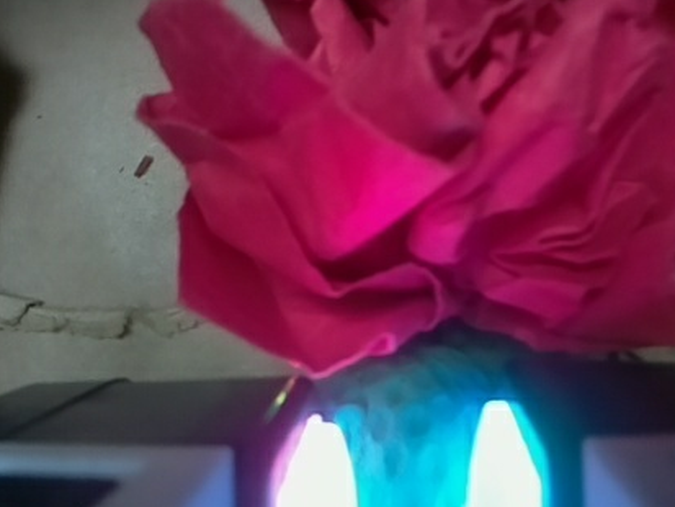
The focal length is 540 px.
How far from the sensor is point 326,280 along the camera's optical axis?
48mm

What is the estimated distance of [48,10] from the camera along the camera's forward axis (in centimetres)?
8.7

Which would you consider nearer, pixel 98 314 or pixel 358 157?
pixel 358 157

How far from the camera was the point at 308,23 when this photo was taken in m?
0.06

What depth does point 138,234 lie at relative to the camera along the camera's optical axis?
0.09 m

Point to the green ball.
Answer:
(414,476)

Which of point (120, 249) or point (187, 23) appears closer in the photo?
point (187, 23)

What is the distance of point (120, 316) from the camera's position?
3.36 inches

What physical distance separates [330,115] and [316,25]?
22 millimetres

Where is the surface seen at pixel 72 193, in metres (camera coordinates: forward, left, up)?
(0.087, 0.042, 0.009)

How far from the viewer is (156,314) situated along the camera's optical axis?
8.5 centimetres

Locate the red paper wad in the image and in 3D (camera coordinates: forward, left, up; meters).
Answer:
(460, 131), at (0.036, -0.008, 0.008)

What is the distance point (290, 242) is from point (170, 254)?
1.69 inches

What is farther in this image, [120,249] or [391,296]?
[120,249]

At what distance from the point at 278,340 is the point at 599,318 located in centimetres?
3.1

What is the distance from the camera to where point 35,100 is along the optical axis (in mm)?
87

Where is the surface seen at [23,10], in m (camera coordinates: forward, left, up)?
(0.087, 0.052, 0.040)

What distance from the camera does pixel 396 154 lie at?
38 mm
